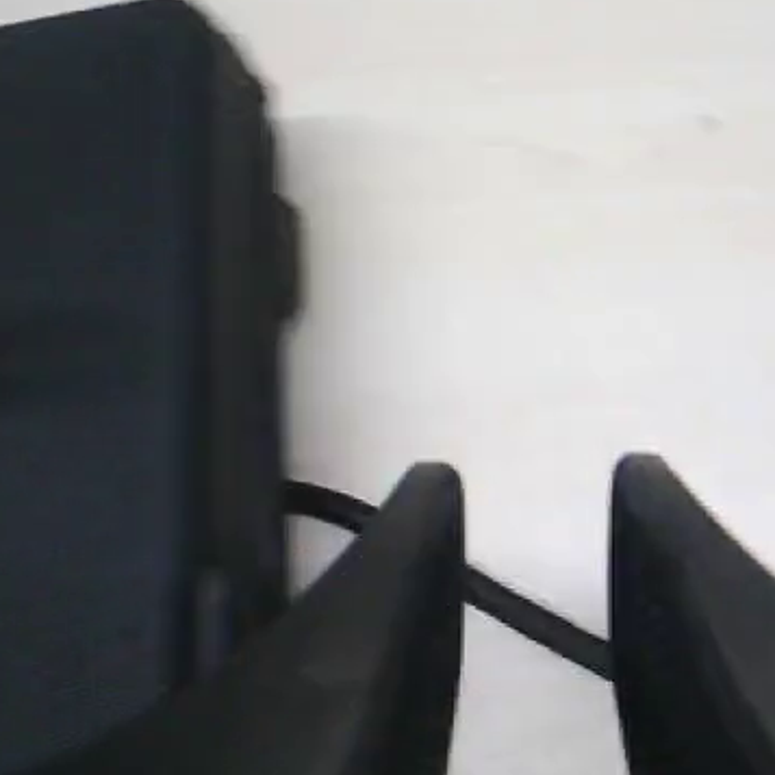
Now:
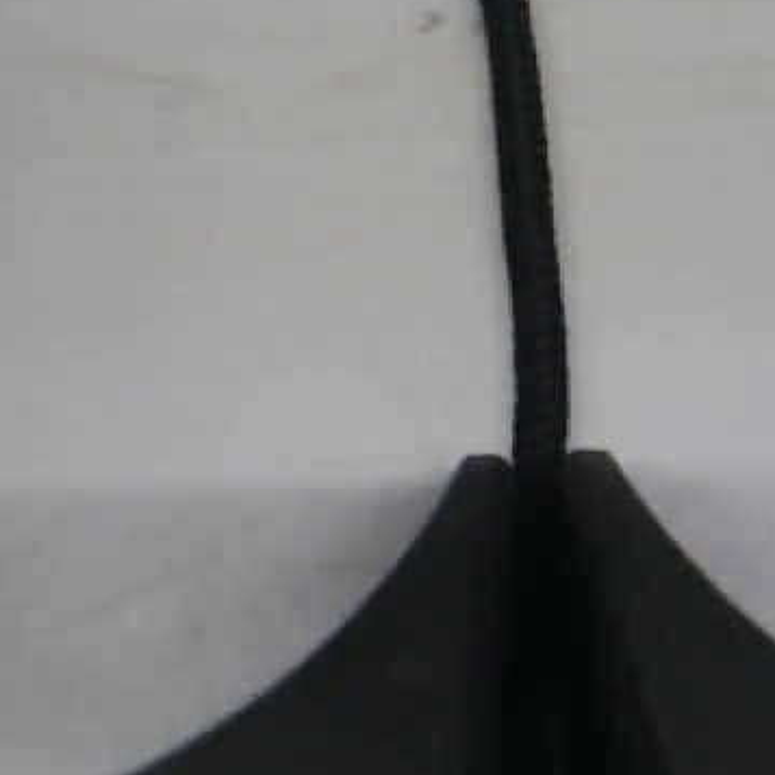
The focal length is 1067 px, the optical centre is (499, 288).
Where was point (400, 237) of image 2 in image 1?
[682, 281]
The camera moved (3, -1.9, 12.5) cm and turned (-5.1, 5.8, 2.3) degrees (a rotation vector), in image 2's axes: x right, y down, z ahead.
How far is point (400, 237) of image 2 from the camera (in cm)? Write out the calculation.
Same point in image 1: (682, 281)
Lens distortion: small
With the camera's turn undone = (682, 281) rotated by (5.1, -5.8, -2.3) degrees = (571, 181)
Shift in x = 571 − 400 = 171 px
Pixels from centre = 571 − 499 = 72 px
Depth = (focal length × move right − pixels from centre × move ahead) / shift = (1067 × 3 − 72 × 12.5) / 171 = (3201 − 900) / 171 = 2301 / 171 = 13.5 cm
